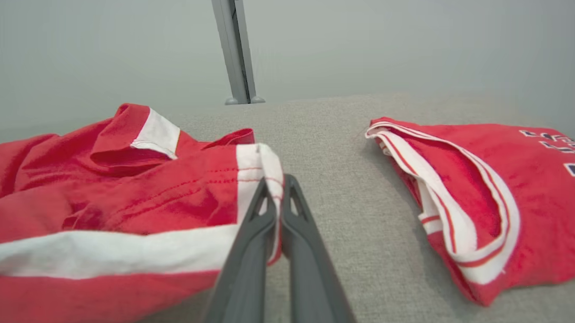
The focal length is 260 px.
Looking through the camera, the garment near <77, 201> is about 18.5 centimetres away.
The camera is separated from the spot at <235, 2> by 55.3 centimetres.
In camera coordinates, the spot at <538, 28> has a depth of 56.5 centimetres.
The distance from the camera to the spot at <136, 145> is 22.3 centimetres.
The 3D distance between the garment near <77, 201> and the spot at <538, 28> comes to 87.6 centimetres.
